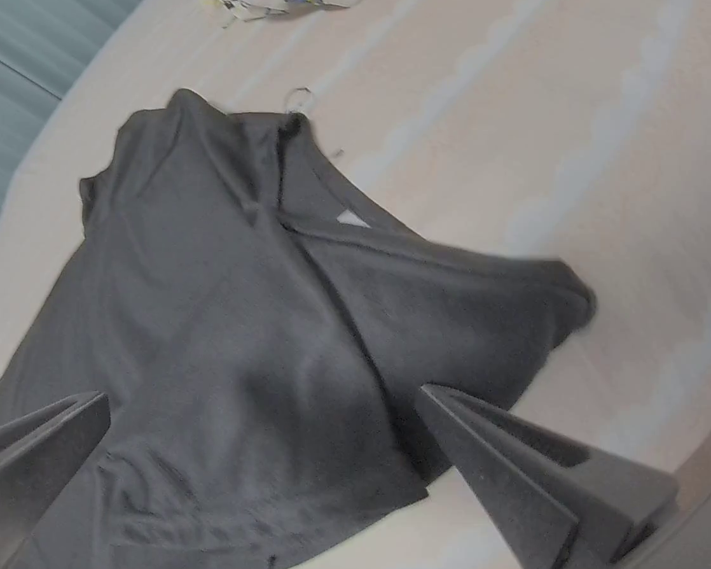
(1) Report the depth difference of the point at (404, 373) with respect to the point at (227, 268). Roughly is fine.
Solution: That's about -5 cm.
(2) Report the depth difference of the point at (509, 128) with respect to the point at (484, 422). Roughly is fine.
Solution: That's about 6 cm.
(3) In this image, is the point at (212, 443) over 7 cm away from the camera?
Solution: yes
